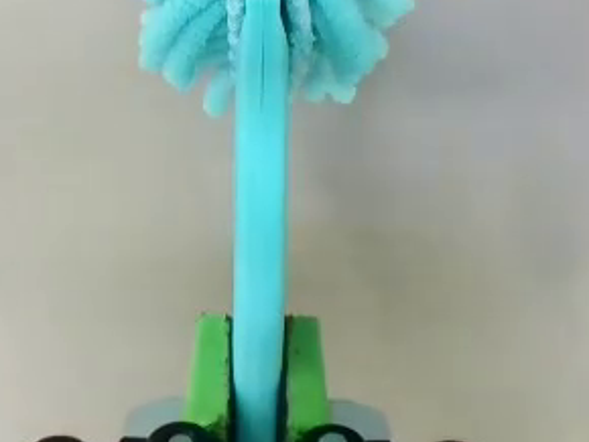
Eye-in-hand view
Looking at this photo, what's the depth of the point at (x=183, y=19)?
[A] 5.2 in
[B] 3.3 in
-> A
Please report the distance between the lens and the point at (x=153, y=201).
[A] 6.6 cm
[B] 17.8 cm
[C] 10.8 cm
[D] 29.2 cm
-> D
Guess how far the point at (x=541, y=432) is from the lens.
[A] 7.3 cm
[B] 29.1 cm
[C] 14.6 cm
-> B
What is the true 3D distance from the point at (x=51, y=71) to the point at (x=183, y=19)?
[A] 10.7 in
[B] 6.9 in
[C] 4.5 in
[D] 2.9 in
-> B
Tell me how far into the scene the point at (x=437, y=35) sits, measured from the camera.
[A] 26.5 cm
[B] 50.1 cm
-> A
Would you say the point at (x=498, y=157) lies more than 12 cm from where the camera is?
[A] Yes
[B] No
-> A
